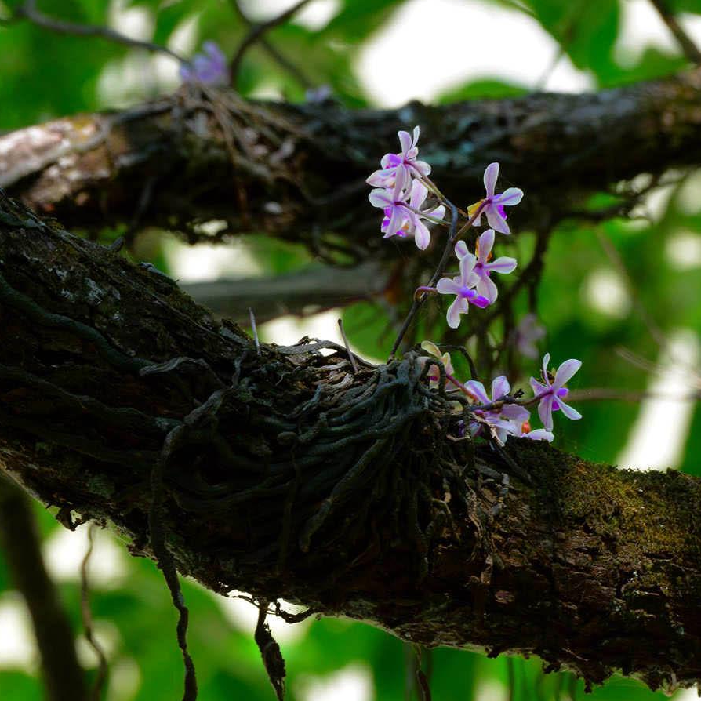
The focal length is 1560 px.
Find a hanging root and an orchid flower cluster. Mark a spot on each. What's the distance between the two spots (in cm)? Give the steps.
Hanging root: at (178, 597), depth ≈ 63.3 cm
Orchid flower cluster: at (470, 289), depth ≈ 68.6 cm
Difference across the image ≈ 17.8 cm
Depth difference = 68.6 - 63.3 = 5.3 cm
Straight-line distance = √(difference across the image² + depth difference²) = √(17.8² + 5.3²) = 18.6 cm
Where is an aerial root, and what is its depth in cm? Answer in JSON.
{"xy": [277, 684], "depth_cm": 68.0}
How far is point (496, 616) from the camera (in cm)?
70.4
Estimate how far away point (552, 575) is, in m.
0.701
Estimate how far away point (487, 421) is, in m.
0.702
